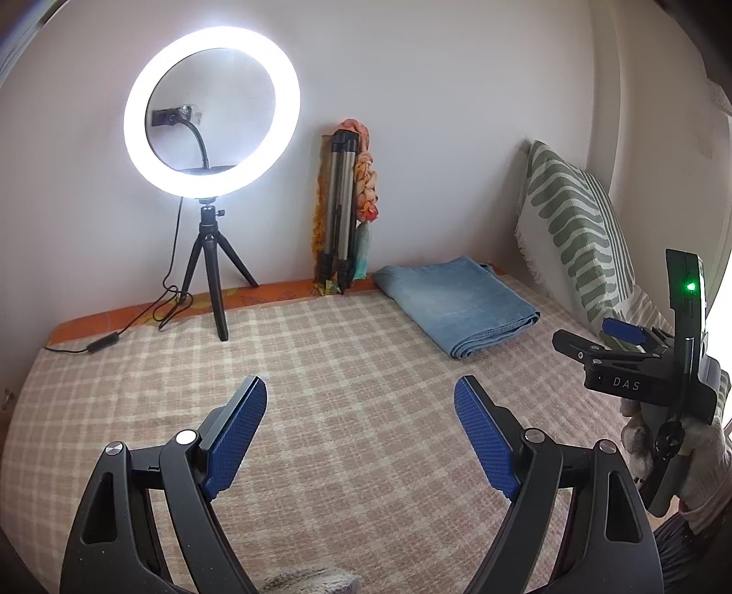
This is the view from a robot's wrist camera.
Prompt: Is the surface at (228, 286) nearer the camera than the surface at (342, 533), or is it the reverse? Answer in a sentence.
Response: Between the surface at (228, 286) and the surface at (342, 533), the lens is nearest to the surface at (342, 533).

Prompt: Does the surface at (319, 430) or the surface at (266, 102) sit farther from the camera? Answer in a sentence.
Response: For the surface at (319, 430) versus the surface at (266, 102), the deeper object is the surface at (266, 102).

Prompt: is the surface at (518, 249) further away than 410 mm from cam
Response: yes

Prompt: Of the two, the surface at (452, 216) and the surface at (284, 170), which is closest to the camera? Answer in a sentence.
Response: Weighing the surface at (452, 216) against the surface at (284, 170) for camera distance, the nearer is the surface at (284, 170).

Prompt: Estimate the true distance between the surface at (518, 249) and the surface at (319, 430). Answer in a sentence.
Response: The vector from the surface at (518, 249) to the surface at (319, 430) has a length of 757 mm.

